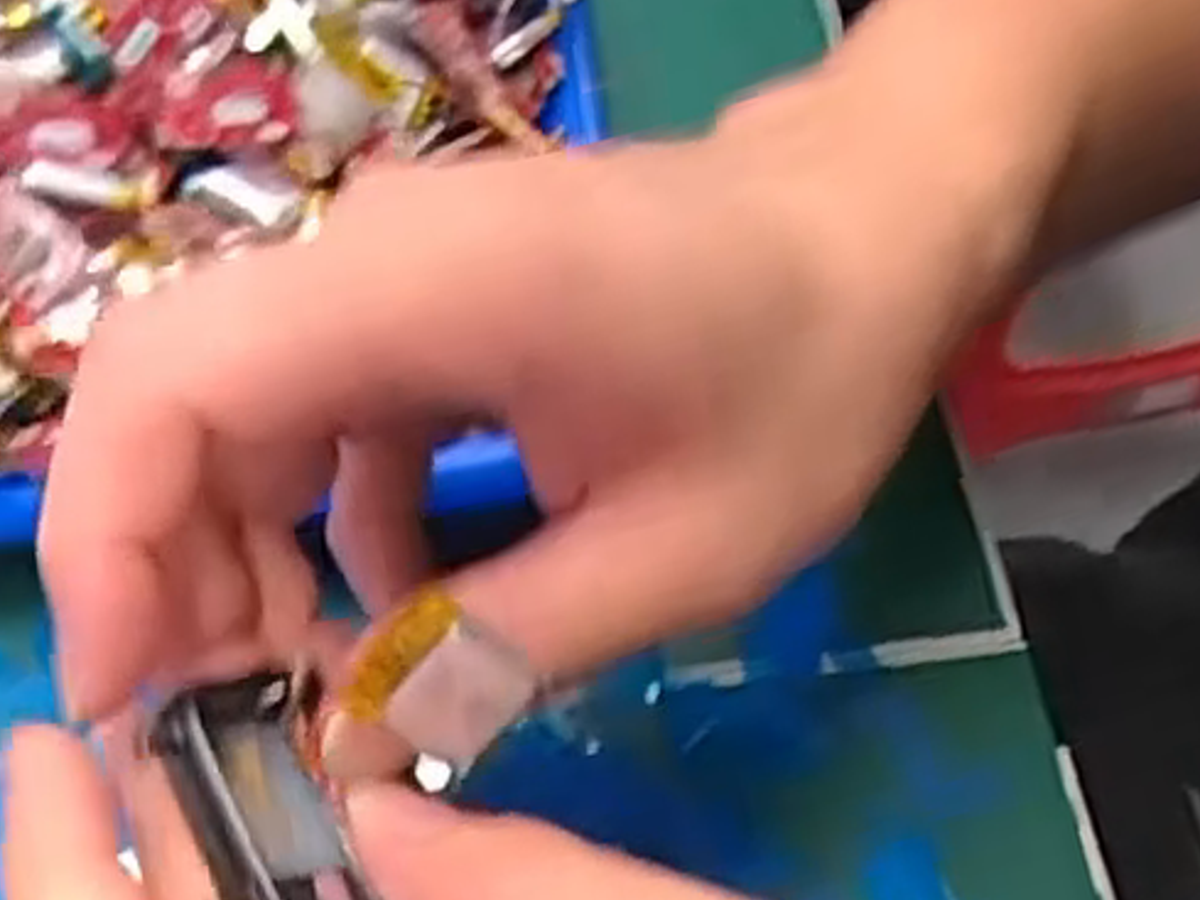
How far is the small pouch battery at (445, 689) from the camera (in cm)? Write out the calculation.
Opposite edges: (491, 630), (348, 774)
Real size ≈ 2.6 cm
Size in pixels = sqrt((491 - 348)^2 + (774 - 630)^2) = 203 px
Focal length ≈ 1700 px
Depth = focal length * real size / size in pixels = 1700 * 2.6 / 203 = 21.8 cm
